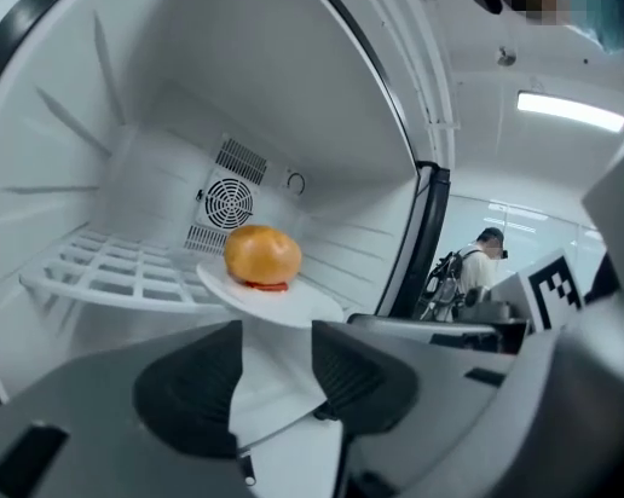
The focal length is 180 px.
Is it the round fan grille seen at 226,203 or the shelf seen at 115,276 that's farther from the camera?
the round fan grille
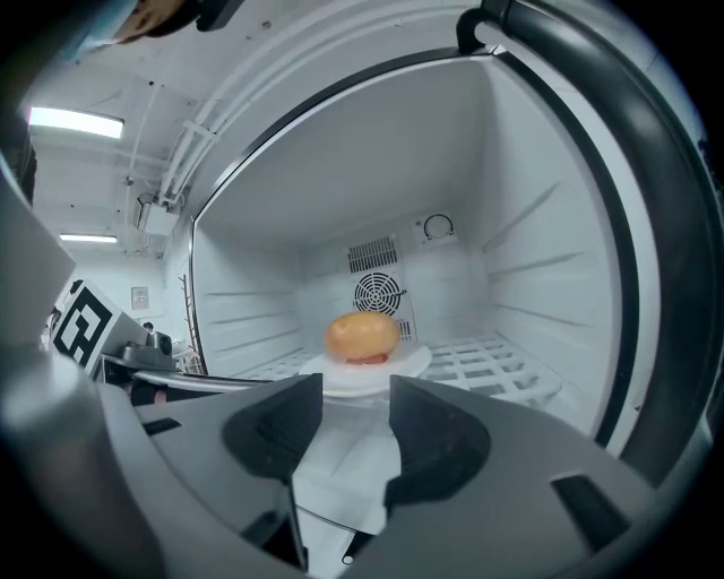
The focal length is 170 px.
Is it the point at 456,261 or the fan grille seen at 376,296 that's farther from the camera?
the fan grille seen at 376,296
